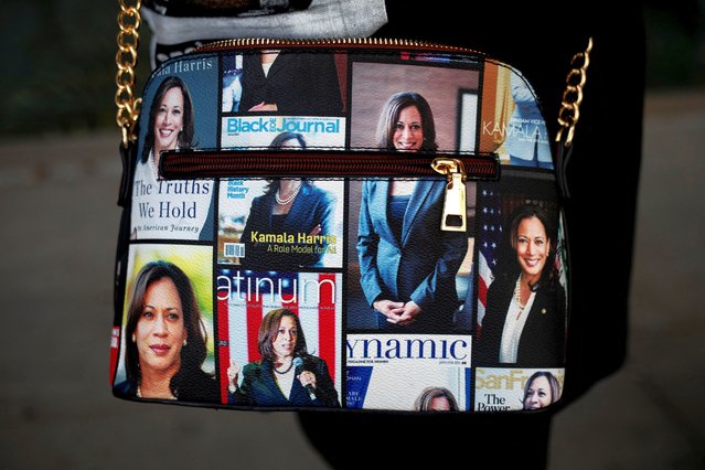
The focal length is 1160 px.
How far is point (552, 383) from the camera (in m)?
0.600
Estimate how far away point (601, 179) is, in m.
0.630
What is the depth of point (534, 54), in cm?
60.1
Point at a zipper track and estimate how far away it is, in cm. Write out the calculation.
Pixel: (314, 163)
Opposite edges: (159, 163), (497, 167)
Span in pixels = √((497 - 159)² + (167 - 163)²) = 338 px
Physical span ≈ 17.0 cm
Depth = focal length × physical span / span in pixels = 1160 × 17.0 / 338 = 58.3 cm
